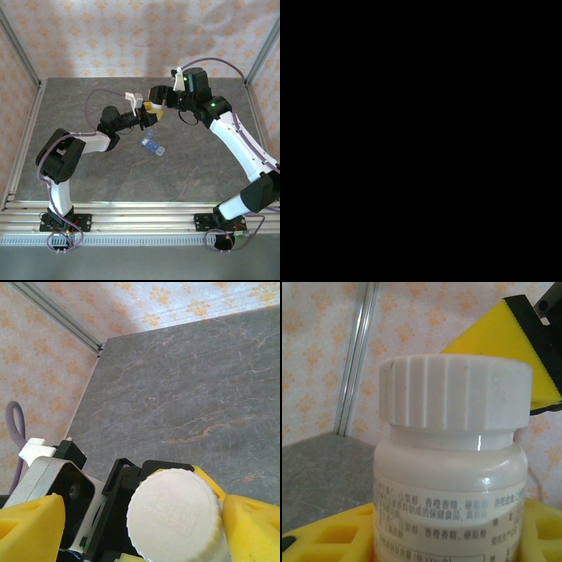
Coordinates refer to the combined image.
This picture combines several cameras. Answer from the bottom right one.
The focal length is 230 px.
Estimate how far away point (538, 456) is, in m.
0.620
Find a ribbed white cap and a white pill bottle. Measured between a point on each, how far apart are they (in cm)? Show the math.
Ribbed white cap: at (454, 390), depth ~ 5.5 cm
White pill bottle: at (449, 486), depth ~ 5.6 cm
Difference across the image ~ 2.3 cm
Depth difference = 5.6 - 5.5 = 0.1 cm
Distance = sqrt(difference across the image**2 + depth difference**2) = sqrt(2.3**2 + 0.1**2) = 2.3 cm
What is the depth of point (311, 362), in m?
0.547
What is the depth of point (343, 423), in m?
0.713
